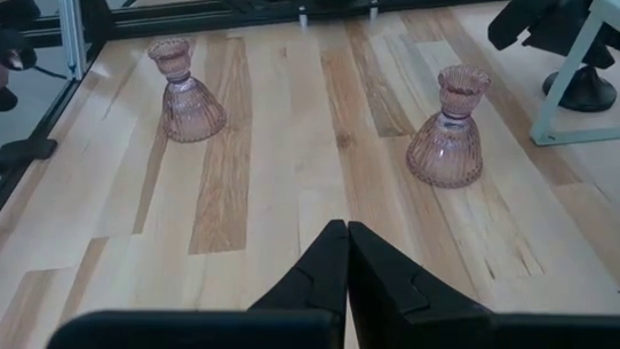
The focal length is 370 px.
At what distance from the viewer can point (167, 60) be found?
34.6 centimetres

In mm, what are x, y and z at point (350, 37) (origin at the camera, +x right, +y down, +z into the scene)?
(58, -194, 524)

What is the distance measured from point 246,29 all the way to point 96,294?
0.427 meters

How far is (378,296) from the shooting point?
72mm

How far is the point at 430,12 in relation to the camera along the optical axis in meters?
0.560

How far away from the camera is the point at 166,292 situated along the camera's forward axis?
0.905ft

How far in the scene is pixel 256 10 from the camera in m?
0.564

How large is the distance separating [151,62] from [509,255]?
0.490 metres

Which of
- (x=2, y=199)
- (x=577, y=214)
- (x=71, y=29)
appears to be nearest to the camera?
(x=577, y=214)

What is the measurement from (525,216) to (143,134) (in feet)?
1.249

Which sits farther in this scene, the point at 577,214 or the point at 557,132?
the point at 557,132

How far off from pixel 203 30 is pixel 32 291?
427 millimetres

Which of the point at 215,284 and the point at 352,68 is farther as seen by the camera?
the point at 352,68

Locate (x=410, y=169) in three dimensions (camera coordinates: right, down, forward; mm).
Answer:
(92, -4, 341)

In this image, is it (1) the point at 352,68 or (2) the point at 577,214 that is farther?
(1) the point at 352,68

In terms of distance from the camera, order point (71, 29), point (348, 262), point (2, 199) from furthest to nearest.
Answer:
1. point (71, 29)
2. point (2, 199)
3. point (348, 262)

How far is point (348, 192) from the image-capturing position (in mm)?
330

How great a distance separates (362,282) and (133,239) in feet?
0.915

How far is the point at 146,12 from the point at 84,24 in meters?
0.094

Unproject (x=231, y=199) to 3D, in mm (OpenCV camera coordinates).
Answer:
(-70, 22, 333)

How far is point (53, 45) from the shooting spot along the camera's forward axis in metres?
0.564

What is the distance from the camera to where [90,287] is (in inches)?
11.13

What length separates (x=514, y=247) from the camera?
280 millimetres
